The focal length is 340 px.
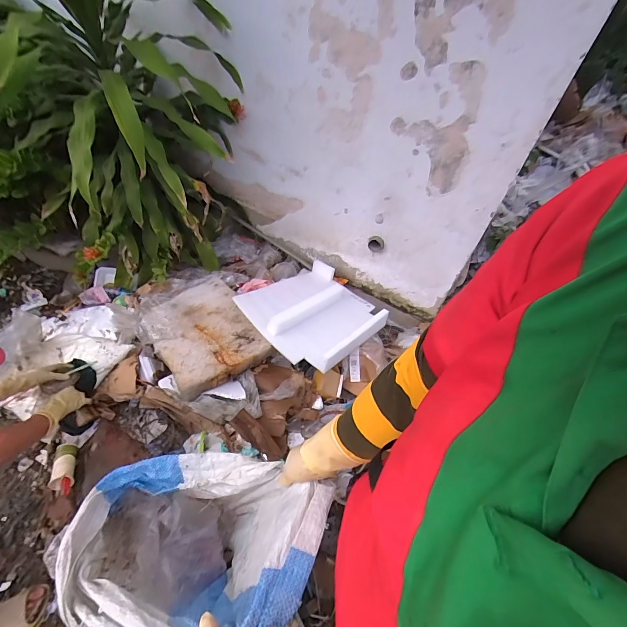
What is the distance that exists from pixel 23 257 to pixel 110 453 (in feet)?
4.437

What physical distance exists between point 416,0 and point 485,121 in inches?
16.00

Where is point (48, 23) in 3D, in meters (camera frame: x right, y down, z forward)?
(-0.924, -1.012, 1.182)

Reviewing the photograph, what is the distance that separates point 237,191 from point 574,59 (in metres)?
1.468

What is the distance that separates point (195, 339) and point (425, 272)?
42.19 inches

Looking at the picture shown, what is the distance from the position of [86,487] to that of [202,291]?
2.898 feet

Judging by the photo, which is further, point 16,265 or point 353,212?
point 16,265

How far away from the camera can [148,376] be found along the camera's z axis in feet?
4.361

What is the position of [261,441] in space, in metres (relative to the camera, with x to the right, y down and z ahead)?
(-0.181, 0.449, 1.186)

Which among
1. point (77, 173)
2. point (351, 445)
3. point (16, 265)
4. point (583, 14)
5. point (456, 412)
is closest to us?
point (456, 412)

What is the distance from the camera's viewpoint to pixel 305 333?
1.455m

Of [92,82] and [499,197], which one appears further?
[92,82]

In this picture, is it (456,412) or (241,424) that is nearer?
(456,412)

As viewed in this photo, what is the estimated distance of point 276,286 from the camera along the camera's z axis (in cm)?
159.6

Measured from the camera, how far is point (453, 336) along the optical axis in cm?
29.4

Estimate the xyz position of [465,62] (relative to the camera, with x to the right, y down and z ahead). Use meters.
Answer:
(0.466, -0.768, 1.037)

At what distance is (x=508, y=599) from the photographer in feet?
0.596

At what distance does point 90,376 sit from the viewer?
4.446 feet

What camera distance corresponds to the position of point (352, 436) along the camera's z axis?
0.476 meters

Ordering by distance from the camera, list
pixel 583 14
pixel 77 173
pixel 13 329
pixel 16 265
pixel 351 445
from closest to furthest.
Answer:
pixel 351 445, pixel 583 14, pixel 77 173, pixel 13 329, pixel 16 265

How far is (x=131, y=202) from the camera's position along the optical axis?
1.382 m

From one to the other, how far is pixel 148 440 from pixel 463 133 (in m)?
1.589

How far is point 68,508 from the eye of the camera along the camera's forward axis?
3.804 feet
